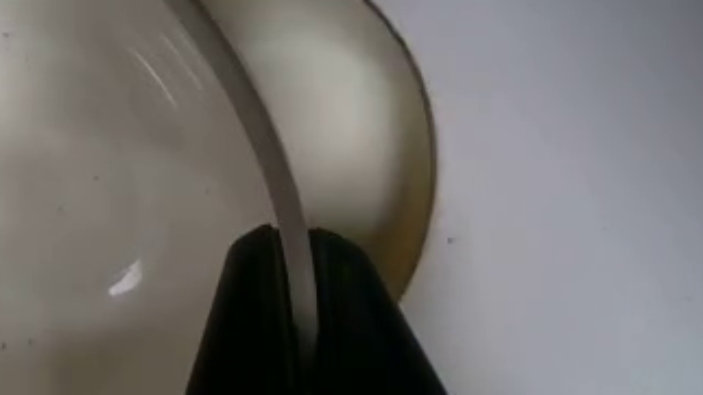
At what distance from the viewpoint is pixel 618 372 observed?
204 millimetres

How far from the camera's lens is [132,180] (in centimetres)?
17.2

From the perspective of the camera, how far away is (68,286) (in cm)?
18.1

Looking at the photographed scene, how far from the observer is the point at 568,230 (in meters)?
0.22

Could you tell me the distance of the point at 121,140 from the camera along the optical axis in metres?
0.17

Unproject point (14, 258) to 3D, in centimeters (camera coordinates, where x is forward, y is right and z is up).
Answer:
(18.2, -9.1, -1.6)

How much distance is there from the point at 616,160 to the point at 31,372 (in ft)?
0.58

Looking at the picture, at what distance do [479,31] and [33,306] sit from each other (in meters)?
0.16

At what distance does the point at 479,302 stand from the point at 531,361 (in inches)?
0.88

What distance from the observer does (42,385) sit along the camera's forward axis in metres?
0.18

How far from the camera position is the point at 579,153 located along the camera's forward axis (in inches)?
8.79

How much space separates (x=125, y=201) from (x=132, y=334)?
1.35 inches

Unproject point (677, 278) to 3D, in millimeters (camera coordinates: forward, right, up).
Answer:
(207, 88, -23)

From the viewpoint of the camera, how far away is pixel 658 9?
0.754 feet

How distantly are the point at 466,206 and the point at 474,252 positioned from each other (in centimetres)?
1.5

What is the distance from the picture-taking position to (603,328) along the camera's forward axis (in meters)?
0.21

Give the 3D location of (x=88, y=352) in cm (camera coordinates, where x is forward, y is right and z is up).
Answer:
(18.0, -7.0, -4.1)

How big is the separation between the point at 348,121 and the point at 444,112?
1.24 inches

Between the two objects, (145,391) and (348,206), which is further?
(348,206)
